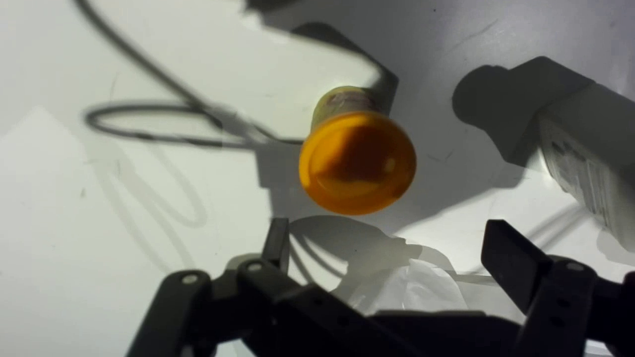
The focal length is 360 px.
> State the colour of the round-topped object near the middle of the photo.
The round-topped object is orange.
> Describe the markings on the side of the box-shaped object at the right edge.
It has a row of small dark marks along its side.
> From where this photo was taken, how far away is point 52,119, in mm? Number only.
208
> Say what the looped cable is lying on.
A pale, flat surface
